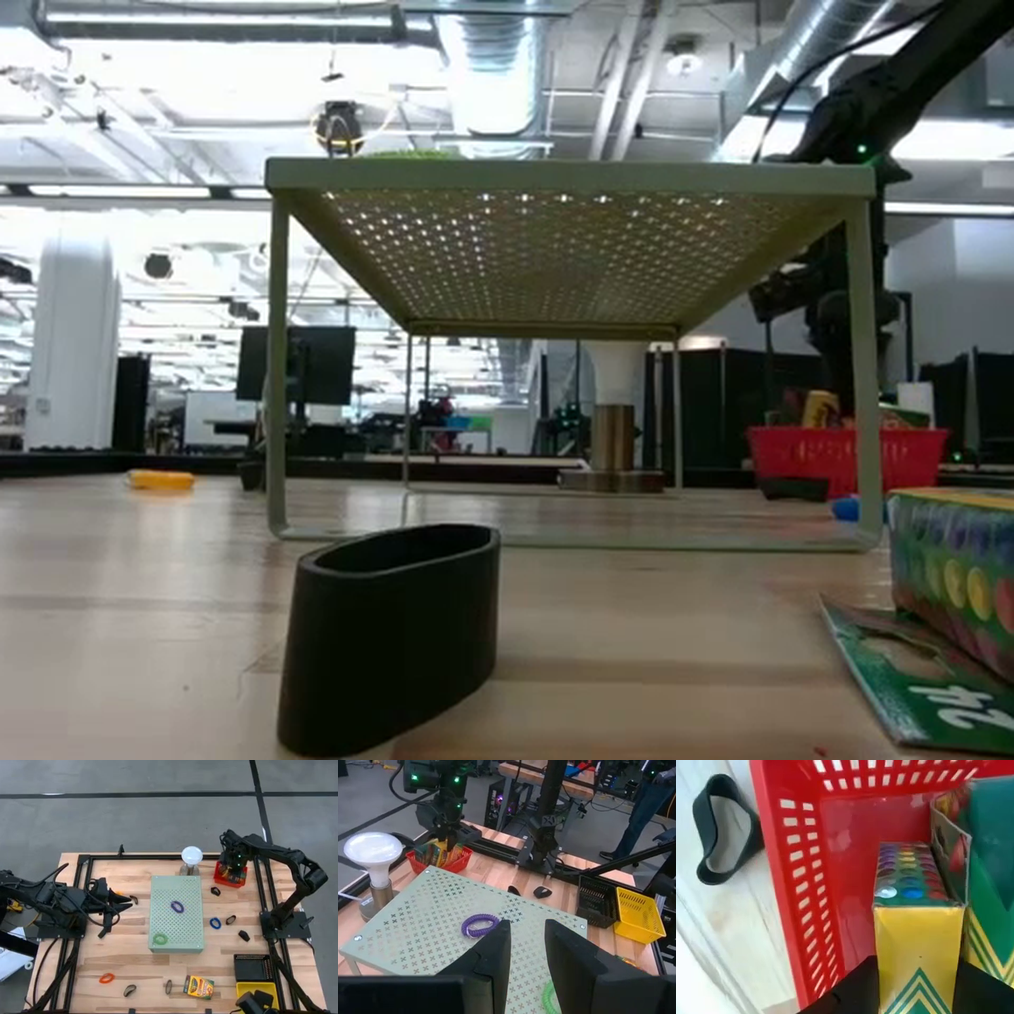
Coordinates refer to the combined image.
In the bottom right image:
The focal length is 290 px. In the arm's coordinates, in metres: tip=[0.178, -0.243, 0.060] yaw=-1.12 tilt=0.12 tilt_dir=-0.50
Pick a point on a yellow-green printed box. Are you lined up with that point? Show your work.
Yellow-green printed box: pixel (915, 945)
Where the gripper would land: (914, 967)
Offset right in the image ~ -0.005 m
Offset up in the image ~ 0.018 m
Image right, in the arm's axes = (cos(yaw), sin(yaw)) = (cos(-1.12), sin(-1.12)) = (0.436, -0.900)
Image up, in the arm's axes = (-sin(yaw), cos(yaw)) = (0.900, 0.436)
Move = offset right * image right + offset up * image up = -0.005 * (0.436, -0.900) + 0.018 * (0.900, 0.436) = (0.014, 0.012) m
New position = tip + move = (0.178, -0.243) + (0.014, 0.012) = (0.192, -0.231) m
Length of the move = sqrt(0.014**2 + 0.012**2) = 0.018 m
Lined up (within 0.02 m)? 0.018 < 0.02, so yes
